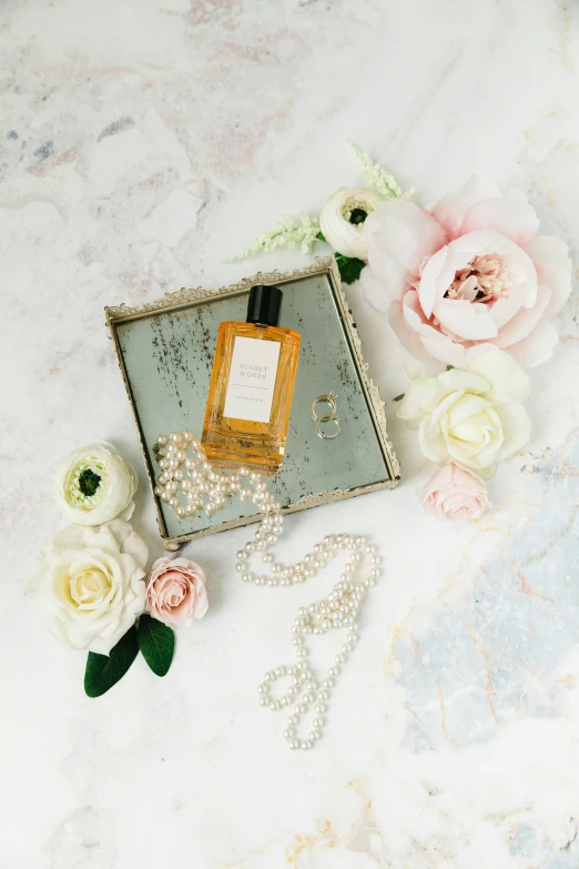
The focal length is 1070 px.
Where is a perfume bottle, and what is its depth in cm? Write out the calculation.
Position in the image: (251, 387)
Edges: (240, 463), (266, 288)
Span in the image = sqrt((266 - 240)^2 + (463 - 288)^2) = 177 px
Physical span: about 13.2 cm
Distance from the camera = focal length * physical span / span in the image = 1070 * 13.2 / 177 = 79.8 cm
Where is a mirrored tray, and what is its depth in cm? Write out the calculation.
Position in the image: (323, 367)
Edges: (108, 323), (396, 461)
Span in the image = sqrt((396 - 108)^2 + (461 - 323)^2) = 319 px
Physical span: about 25.1 cm
Distance from the camera = focal length * physical span / span in the image = 1070 * 25.1 / 319 = 84.2 cm
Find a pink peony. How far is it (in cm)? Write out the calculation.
Position in the image: (466, 275)
Edges: (368, 244), (561, 304)
Span in the image = sqrt((561 - 368)^2 + (304 - 244)^2) = 202 px
Physical span: about 14.8 cm
Distance from the camera = focal length * physical span / span in the image = 1070 * 14.8 / 202 = 78.4 cm
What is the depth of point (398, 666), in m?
0.817
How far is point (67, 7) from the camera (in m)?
0.915
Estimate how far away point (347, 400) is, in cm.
83.2
